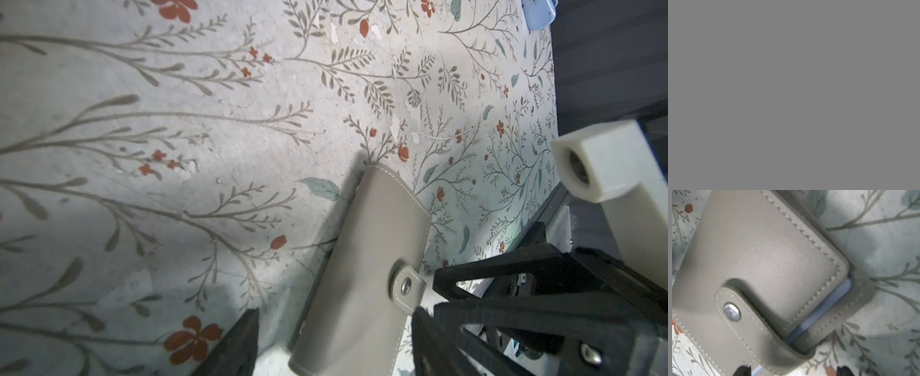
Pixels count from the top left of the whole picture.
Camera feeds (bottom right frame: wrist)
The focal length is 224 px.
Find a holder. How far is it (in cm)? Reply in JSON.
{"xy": [762, 256], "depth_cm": 9.3}
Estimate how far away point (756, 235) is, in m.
0.092
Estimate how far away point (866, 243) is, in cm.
8.8
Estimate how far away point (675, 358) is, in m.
0.196
